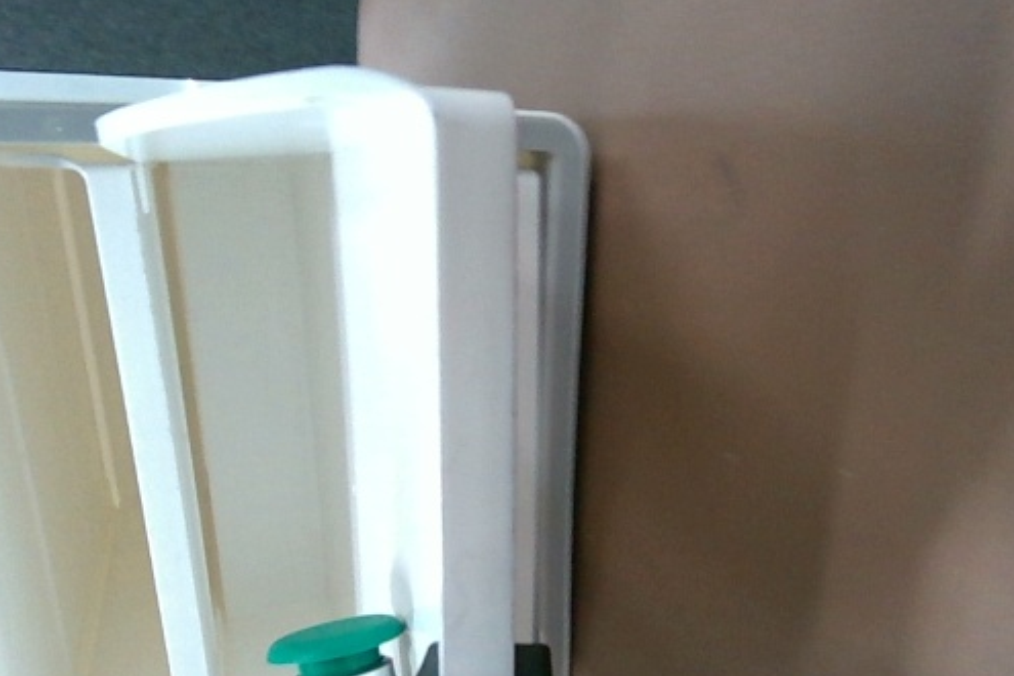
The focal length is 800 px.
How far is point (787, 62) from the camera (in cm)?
18.8
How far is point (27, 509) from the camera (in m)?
0.302
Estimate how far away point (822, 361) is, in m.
0.187
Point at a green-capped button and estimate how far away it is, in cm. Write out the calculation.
Pixel: (336, 650)
Edge pixels: (277, 665), (400, 634)
Size in the image = √((400 − 277)² + (665 − 634)²) = 127 px
Physical size ≈ 3.2 cm
Depth = focal length × physical size ÷ size in the image = 800 × 3.2 ÷ 127 = 20.2 cm
